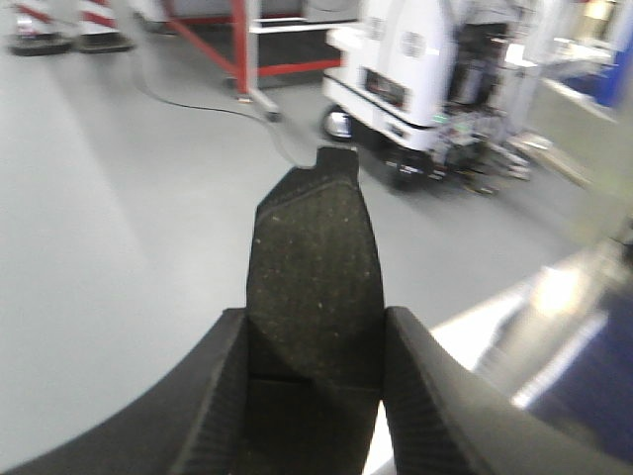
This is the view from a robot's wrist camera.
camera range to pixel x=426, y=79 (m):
1.85
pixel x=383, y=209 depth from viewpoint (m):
2.05
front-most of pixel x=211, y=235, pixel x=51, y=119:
pixel x=211, y=235
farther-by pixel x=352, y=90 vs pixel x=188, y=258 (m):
0.56
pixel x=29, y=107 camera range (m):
2.54
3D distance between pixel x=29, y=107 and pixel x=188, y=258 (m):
1.52
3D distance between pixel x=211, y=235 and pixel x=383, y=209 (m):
0.72
